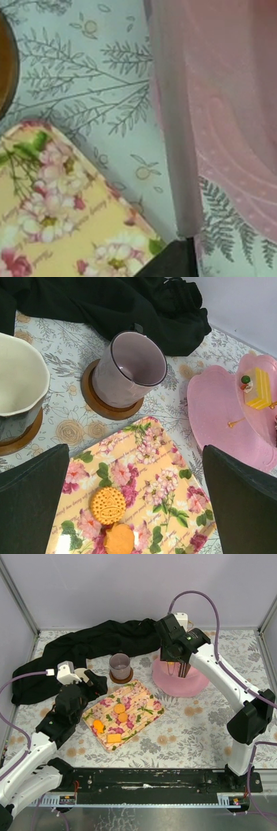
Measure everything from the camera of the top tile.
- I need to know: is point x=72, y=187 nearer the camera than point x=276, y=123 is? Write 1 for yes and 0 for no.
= 0
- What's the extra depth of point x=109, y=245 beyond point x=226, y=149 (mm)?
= 226
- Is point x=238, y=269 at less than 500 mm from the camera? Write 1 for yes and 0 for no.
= 1
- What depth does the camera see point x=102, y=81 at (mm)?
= 384
